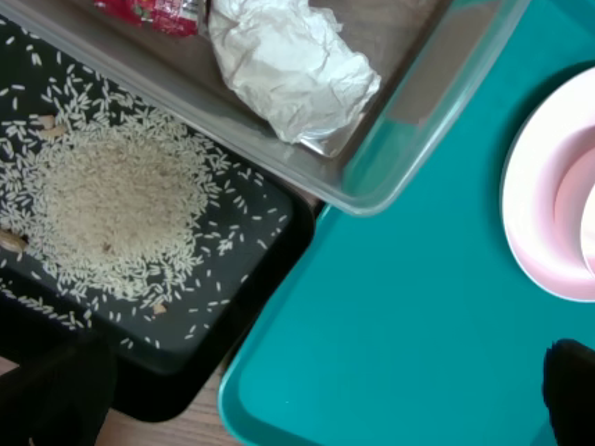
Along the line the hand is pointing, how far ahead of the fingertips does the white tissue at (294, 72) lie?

0.189 meters

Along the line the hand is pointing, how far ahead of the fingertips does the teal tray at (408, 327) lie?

0.209 meters

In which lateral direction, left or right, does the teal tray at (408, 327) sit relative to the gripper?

right

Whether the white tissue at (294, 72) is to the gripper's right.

no

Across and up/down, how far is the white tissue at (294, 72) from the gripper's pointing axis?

left: 0.021 meters; up: 0.023 meters

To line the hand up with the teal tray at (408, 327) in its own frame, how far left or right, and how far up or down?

right: 0.061 meters; down: 0.180 meters

